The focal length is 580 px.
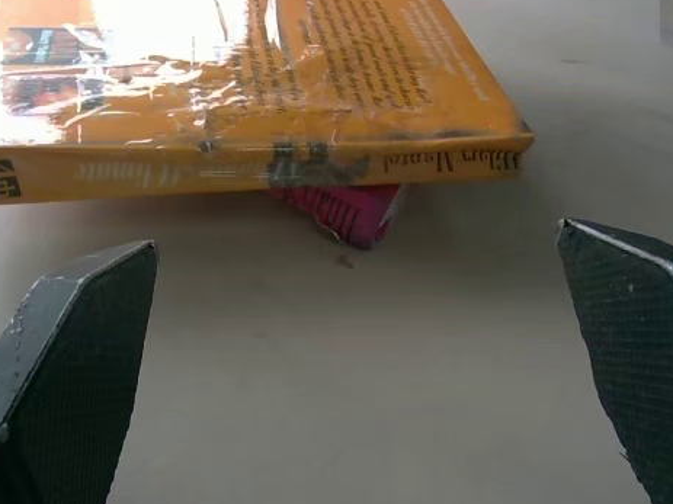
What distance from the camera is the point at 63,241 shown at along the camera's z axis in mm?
214

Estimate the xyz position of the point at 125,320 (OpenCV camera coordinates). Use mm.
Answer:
(-31, 10, 84)

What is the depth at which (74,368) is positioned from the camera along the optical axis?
2.63 inches

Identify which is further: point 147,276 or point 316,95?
point 316,95

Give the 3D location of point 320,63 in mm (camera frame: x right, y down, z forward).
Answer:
(-7, -80, 240)

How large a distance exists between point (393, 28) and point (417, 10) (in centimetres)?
2.6

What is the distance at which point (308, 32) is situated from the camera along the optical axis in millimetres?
256

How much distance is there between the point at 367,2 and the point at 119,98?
143 millimetres

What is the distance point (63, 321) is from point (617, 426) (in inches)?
3.05

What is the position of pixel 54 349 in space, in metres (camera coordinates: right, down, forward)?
(-0.032, 0.011, 0.063)

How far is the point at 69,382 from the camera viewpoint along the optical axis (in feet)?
0.214

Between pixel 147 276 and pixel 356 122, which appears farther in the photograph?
pixel 356 122

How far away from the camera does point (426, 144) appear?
21.5 cm

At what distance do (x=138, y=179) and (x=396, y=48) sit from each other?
13.4 centimetres

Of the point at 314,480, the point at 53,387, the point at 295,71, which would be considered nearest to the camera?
the point at 53,387

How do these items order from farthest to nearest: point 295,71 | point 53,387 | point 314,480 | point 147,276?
1. point 295,71
2. point 314,480
3. point 147,276
4. point 53,387

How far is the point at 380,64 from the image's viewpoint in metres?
0.247

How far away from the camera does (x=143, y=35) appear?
0.235m

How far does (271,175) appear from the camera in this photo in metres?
0.204

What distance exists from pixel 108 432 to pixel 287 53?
0.199 metres

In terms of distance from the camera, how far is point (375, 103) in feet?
0.745

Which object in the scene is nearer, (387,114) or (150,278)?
(150,278)

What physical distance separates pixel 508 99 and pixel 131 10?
17.0cm
